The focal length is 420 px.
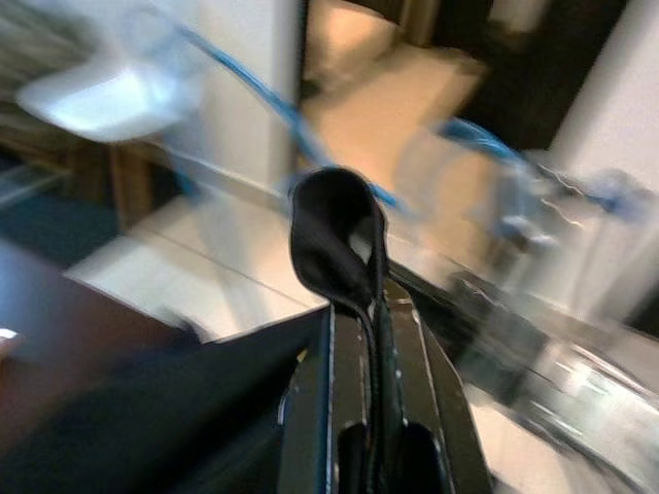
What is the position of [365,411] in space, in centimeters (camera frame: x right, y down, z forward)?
(0.5, 2.7, 6.8)

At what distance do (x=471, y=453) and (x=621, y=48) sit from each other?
3.483ft

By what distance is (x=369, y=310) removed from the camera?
0.300 feet

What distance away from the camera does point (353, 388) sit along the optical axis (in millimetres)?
70

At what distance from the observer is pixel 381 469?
0.233 feet

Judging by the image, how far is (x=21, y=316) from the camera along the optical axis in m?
0.372

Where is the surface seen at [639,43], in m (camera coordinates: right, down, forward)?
(0.617, -0.406, 0.844)

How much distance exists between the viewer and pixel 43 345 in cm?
35.5

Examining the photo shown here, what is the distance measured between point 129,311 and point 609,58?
3.274 feet

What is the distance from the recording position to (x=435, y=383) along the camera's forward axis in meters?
0.073

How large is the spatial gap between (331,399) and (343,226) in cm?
5.2

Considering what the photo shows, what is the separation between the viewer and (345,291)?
9.5 centimetres

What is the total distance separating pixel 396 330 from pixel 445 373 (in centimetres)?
1.2

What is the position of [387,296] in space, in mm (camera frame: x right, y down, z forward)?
(12, 11, 91)

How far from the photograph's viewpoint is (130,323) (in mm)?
385

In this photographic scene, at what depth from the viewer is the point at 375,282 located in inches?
3.79
